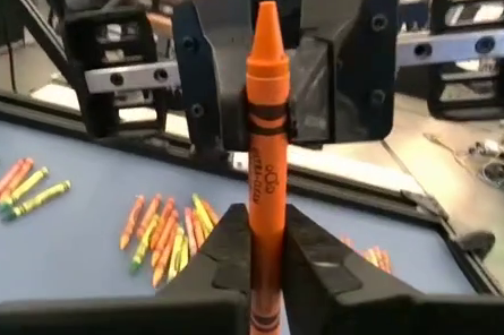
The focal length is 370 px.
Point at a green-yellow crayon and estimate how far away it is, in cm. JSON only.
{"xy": [52, 192], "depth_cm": 42.1}
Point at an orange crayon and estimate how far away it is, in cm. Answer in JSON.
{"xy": [268, 71], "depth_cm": 7.7}
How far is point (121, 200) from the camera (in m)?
0.448
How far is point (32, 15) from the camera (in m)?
0.482
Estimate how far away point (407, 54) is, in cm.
14.1
